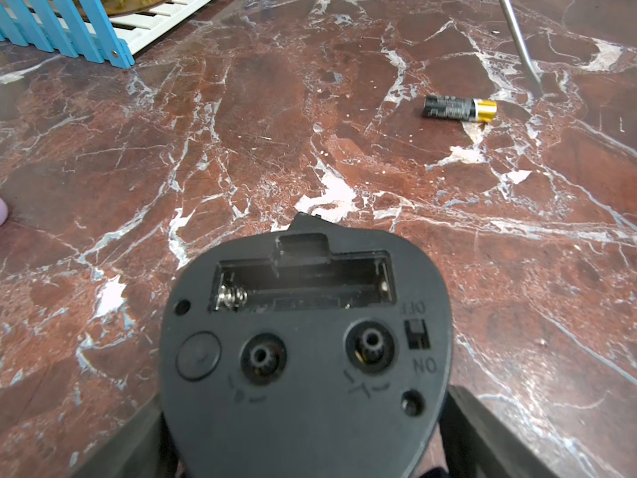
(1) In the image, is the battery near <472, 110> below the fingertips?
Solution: No.
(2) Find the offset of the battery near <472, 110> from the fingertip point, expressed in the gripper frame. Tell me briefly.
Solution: 11.7 centimeters right, 6.4 centimeters up and 17.0 centimeters forward, gripper frame.
